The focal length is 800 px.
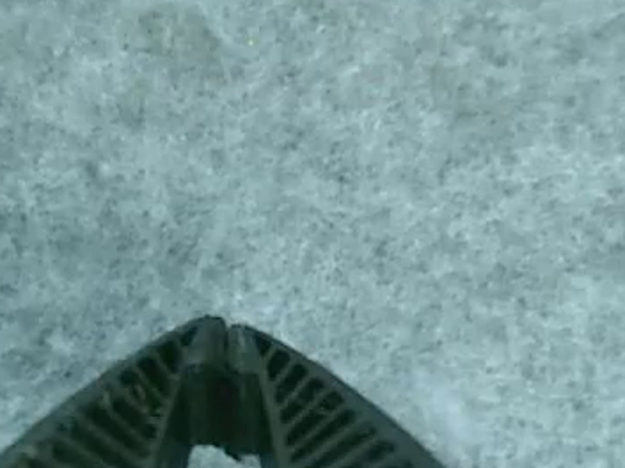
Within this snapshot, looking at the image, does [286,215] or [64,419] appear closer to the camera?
[64,419]

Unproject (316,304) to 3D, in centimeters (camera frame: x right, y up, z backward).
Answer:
(0.1, -1.2, -13.7)

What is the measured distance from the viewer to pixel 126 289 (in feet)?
0.444

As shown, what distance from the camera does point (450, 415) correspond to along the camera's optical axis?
0.136 m

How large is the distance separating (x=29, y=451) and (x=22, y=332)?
44 mm

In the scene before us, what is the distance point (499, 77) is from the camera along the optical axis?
0.464 feet

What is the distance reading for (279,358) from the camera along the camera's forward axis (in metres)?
0.115

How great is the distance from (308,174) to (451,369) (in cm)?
4.1

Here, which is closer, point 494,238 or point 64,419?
point 64,419

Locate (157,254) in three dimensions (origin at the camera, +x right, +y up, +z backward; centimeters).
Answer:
(-2.7, -0.3, -13.6)

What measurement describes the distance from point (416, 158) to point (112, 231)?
54mm

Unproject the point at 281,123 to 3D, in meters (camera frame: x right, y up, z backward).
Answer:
(-0.005, 0.019, -0.139)

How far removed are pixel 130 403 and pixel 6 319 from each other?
1.69 inches

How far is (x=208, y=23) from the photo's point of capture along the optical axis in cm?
14.0

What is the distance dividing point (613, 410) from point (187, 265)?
0.075 meters

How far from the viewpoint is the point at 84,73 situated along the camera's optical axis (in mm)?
138

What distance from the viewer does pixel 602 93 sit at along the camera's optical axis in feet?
0.465

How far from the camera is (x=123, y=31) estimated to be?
0.139m

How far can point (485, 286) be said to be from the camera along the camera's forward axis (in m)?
0.138

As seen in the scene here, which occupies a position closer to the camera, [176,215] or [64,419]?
[64,419]

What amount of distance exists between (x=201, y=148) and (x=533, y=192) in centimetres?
5.8
